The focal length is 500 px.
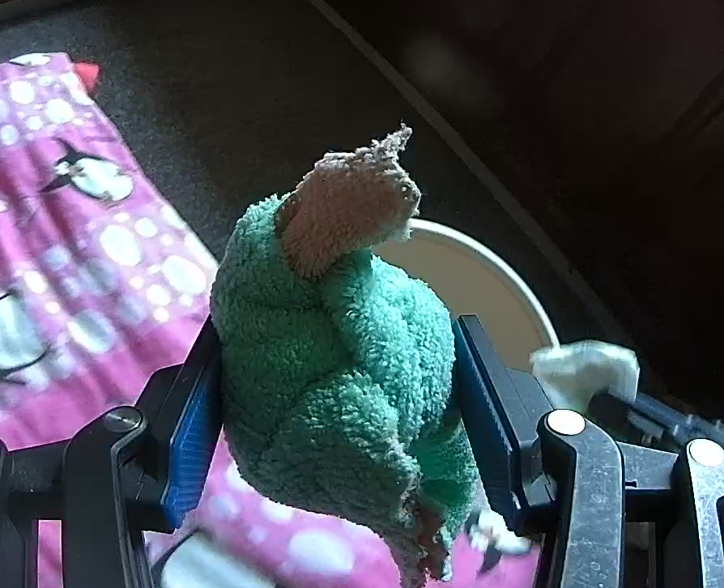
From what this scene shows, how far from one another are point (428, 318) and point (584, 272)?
3.571ft

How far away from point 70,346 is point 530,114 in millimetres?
1003

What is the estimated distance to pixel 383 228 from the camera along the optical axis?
0.092 m

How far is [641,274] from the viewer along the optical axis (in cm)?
96.0

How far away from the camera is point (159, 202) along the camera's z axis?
26.7 cm

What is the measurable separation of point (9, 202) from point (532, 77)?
97.9 centimetres

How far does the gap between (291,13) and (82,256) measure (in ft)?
4.185

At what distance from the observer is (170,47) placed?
1.049m

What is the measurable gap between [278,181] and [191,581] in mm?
891

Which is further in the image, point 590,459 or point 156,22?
point 156,22

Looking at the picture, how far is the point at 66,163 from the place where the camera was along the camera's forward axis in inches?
9.70

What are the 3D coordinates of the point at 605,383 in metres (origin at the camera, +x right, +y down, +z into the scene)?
(0.115, 0.046, 0.217)

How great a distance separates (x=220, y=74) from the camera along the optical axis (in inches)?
41.92

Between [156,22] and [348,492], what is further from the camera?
[156,22]

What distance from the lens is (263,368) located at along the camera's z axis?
95mm

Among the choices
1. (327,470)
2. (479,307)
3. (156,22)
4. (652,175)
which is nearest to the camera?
(327,470)

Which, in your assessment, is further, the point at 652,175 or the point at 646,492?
the point at 652,175

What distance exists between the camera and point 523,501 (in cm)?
7.0

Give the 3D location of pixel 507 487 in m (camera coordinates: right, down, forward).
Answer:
(0.023, 0.032, 0.075)

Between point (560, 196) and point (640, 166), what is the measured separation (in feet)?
0.680

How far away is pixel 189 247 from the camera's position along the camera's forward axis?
0.263 meters

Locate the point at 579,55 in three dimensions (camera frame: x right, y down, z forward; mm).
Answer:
(431, -445, 825)

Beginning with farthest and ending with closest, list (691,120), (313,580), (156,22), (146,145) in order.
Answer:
(156,22) → (146,145) → (691,120) → (313,580)
